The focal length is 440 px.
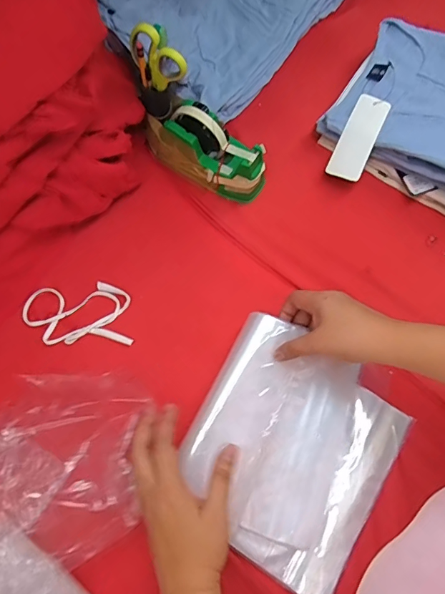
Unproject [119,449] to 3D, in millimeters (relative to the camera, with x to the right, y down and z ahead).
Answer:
(-109, 163, 471)

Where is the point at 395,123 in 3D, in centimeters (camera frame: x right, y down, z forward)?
(24.0, -24.0, 61.4)

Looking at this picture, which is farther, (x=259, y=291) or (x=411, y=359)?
(x=259, y=291)

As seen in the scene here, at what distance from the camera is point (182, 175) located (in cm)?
64.8

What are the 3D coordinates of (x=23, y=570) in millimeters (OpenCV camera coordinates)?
(-196, 269, 437)

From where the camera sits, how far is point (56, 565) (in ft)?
1.496

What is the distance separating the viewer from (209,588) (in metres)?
0.387

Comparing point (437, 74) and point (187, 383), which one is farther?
point (437, 74)

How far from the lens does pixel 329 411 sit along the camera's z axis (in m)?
0.529

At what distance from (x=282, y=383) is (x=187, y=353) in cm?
12.4

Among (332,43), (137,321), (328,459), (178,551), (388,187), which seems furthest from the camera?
(332,43)

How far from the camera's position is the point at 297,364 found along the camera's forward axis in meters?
0.542

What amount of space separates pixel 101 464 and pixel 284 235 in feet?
1.220

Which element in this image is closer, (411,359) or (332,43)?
(411,359)

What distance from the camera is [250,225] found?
63.1cm

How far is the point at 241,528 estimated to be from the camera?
19.18 inches

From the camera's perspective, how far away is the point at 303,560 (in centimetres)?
48.3

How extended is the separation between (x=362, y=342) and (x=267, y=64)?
49.8cm

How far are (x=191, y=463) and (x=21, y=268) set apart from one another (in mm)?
324

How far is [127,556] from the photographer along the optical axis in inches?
18.92

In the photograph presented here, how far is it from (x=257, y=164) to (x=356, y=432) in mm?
360

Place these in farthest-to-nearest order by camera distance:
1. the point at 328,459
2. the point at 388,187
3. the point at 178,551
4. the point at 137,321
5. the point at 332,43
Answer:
the point at 332,43 → the point at 388,187 → the point at 137,321 → the point at 328,459 → the point at 178,551

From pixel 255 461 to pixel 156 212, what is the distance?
14.09 inches
